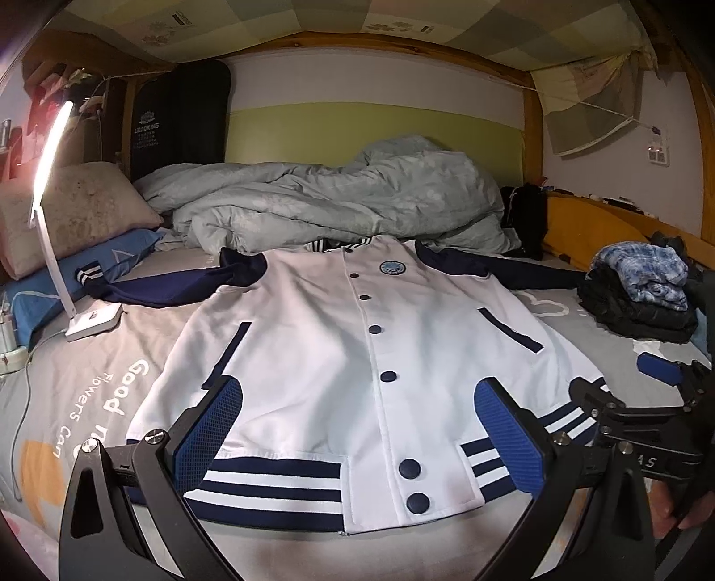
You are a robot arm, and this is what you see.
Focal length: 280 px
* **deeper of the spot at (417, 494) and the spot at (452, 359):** the spot at (452, 359)
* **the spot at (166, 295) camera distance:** 448 millimetres
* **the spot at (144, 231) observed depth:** 718 millimetres
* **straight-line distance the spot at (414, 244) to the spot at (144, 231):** 895 millimetres
